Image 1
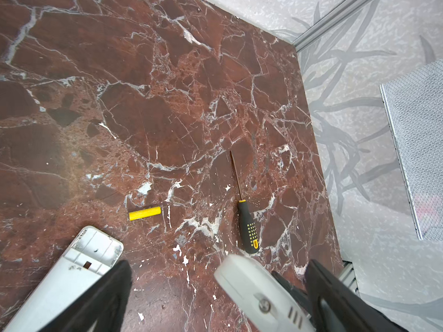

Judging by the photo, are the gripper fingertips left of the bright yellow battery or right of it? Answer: Right
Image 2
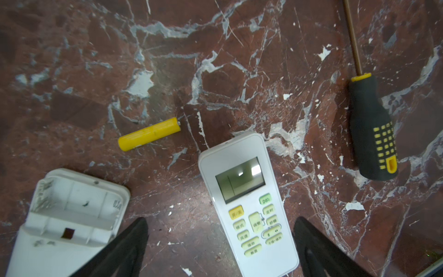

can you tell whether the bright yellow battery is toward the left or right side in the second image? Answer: Left
